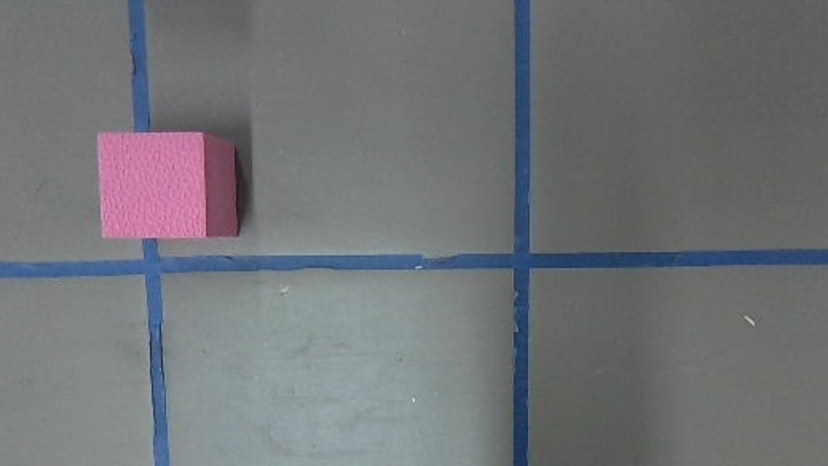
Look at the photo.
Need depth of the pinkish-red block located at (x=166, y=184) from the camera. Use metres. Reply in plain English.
Along the camera's viewing axis, the pinkish-red block located at (x=166, y=184) is 0.420 metres out.

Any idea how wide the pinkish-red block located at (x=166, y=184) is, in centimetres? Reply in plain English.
The span of the pinkish-red block located at (x=166, y=184) from edge to edge is 7.6 centimetres.

